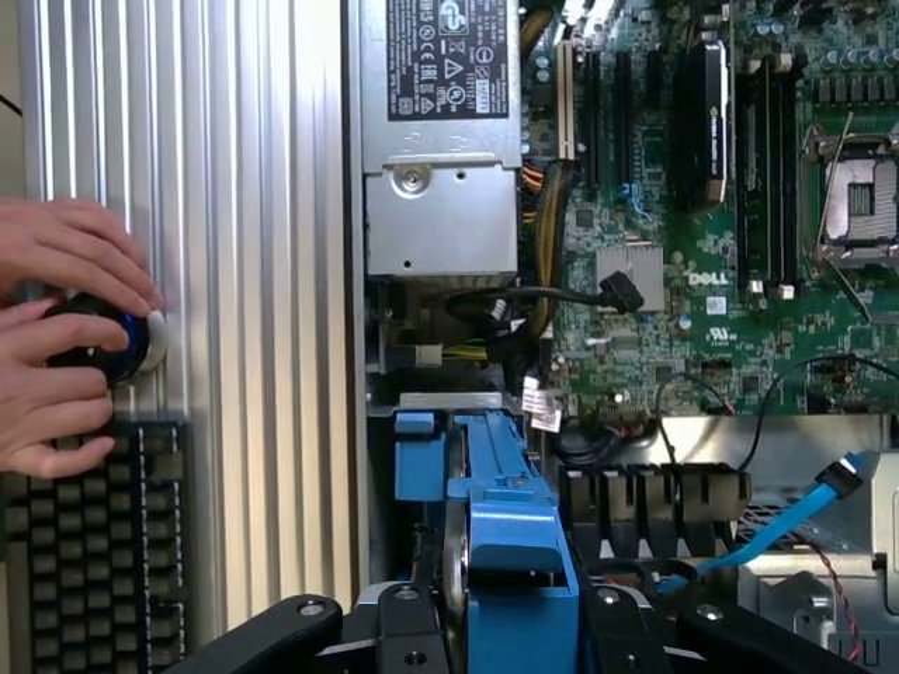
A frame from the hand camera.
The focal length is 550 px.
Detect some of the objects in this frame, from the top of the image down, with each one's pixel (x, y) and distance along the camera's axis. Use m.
1. silver power supply: [441, 124], 0.229 m
2. green motherboard: [788, 270], 0.362 m
3. black power connector cable: [621, 295], 0.304 m
4. black keyboard: [96, 558], 0.376 m

